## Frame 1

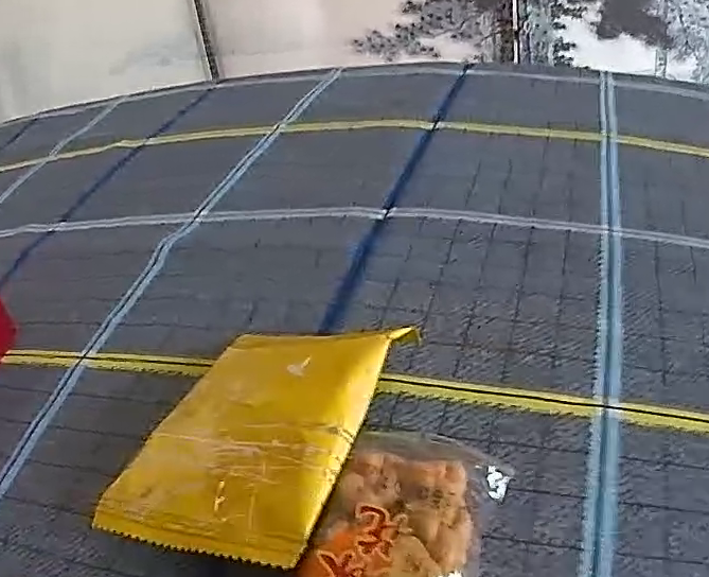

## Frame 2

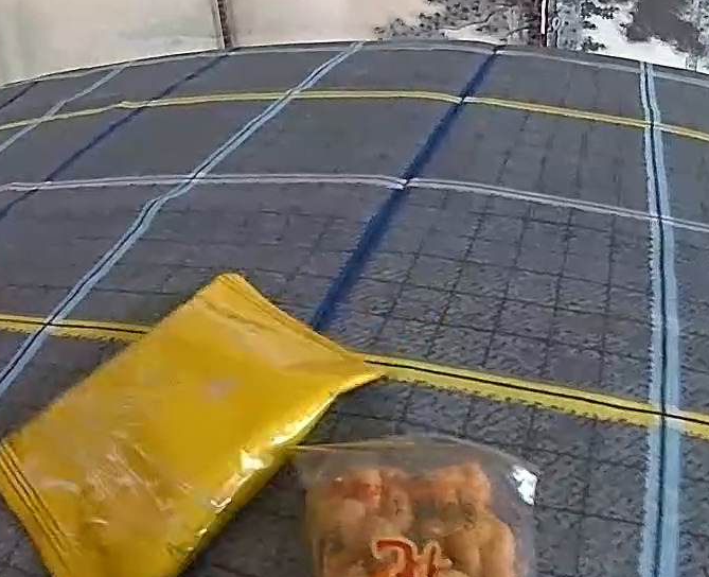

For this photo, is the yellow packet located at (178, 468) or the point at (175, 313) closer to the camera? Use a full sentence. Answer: Comparing how far the yellow packet located at (178, 468) and the point at (175, 313) are from the camera, the nearer is the yellow packet located at (178, 468).
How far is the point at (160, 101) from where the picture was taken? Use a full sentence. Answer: Seen from the camera, the point at (160, 101) lies at a depth of 41.5 cm.
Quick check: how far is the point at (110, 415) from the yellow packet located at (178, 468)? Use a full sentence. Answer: The point at (110, 415) and the yellow packet located at (178, 468) sit about 2.8 cm from each other.
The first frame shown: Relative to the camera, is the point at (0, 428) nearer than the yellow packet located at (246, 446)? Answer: no
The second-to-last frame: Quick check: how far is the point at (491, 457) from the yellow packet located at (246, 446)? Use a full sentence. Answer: Measured point to point, the point at (491, 457) and the yellow packet located at (246, 446) are 7.3 cm apart.
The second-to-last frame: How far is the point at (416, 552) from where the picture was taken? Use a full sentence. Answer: From the lens, the point at (416, 552) is about 14.4 cm away.
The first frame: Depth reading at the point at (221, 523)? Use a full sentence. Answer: From where the picture was taken, the point at (221, 523) is about 15.3 cm away.
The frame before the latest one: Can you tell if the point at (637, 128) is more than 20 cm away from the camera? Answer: yes
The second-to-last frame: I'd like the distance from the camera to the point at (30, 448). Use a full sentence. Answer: The distance between the lens and the point at (30, 448) is 22.2 cm.
